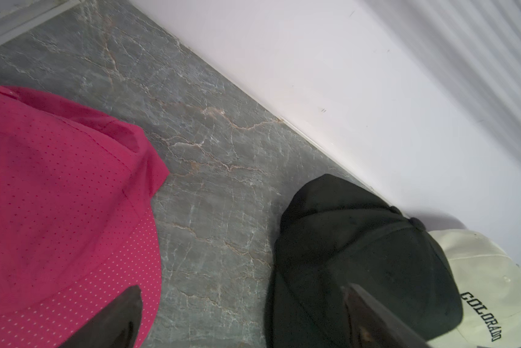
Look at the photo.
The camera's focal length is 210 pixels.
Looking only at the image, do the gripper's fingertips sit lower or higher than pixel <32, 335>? Higher.
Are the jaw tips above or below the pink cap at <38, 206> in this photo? Below.
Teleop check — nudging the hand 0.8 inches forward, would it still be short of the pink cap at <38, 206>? Yes.
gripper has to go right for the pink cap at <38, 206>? No.
